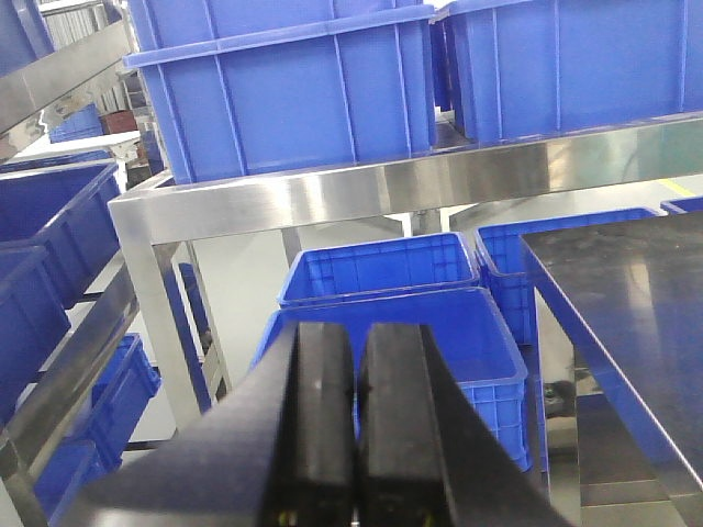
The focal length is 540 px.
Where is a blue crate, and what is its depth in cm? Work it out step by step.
Position in the image: (337, 88)
Edge pixels: (160, 123), (431, 77)
Size in the image = sqrt((431 - 160)**2 + (123 - 77)**2) = 275 px
True size ~ 31.9 cm
Distance from the camera = focal length * true size / size in the image = 540 * 31.9 / 275 = 62.6 cm
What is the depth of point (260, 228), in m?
0.62
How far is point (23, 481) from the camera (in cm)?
73.6
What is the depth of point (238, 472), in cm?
6.6
